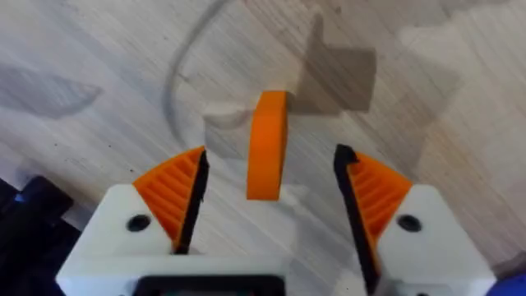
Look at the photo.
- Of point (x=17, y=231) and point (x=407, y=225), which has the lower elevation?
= point (x=17, y=231)
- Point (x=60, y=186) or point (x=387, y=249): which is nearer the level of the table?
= point (x=60, y=186)
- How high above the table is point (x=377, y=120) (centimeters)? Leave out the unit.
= 0.0
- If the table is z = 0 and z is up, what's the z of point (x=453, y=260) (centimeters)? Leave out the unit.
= 14.9
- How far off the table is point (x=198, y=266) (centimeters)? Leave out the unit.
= 16.6
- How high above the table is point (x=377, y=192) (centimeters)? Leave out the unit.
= 10.9
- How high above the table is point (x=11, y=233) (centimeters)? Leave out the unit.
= 5.4
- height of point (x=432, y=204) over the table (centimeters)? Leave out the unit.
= 12.1
